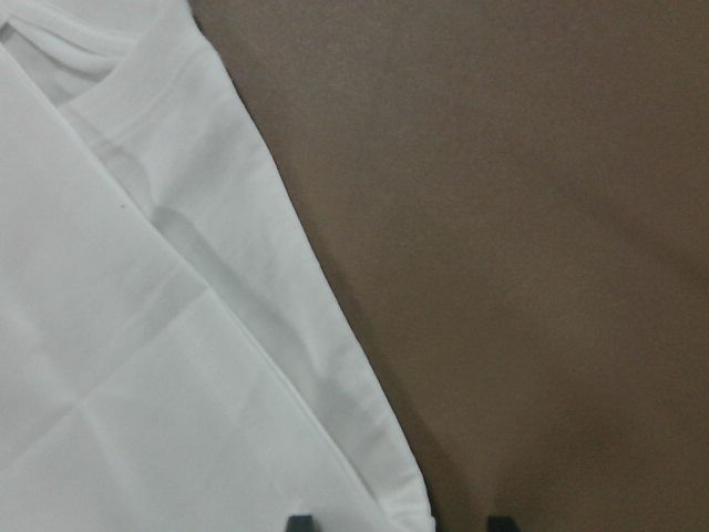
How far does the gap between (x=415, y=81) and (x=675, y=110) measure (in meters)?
0.08

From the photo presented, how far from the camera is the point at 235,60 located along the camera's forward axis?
0.614ft

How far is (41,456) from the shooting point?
18.5cm

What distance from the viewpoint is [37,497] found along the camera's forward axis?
0.18m

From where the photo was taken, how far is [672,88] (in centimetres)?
15.3

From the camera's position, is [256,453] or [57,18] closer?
[256,453]

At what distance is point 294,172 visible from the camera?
6.96 inches

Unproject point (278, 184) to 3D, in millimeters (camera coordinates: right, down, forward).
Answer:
(-27, -27, 176)

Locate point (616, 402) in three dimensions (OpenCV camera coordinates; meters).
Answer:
(0.074, 0.039, 0.146)

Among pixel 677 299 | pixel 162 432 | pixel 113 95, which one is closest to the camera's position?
pixel 677 299

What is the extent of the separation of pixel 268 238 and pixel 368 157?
0.04 m

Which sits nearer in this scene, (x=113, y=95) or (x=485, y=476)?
(x=485, y=476)

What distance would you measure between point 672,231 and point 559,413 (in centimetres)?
6.2

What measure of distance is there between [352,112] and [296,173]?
28 mm

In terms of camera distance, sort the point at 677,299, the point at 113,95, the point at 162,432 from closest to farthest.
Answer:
the point at 677,299 < the point at 162,432 < the point at 113,95

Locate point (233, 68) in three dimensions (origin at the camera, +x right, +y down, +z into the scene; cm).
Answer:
(-4.5, -7.2, 18.7)

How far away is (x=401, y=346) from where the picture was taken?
0.529 ft

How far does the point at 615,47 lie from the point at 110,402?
205 millimetres

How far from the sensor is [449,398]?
0.512 ft

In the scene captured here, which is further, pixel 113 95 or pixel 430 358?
pixel 113 95

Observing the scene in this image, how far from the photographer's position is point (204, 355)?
0.17 m

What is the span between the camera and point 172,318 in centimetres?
18.0

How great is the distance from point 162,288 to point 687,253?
16.8cm
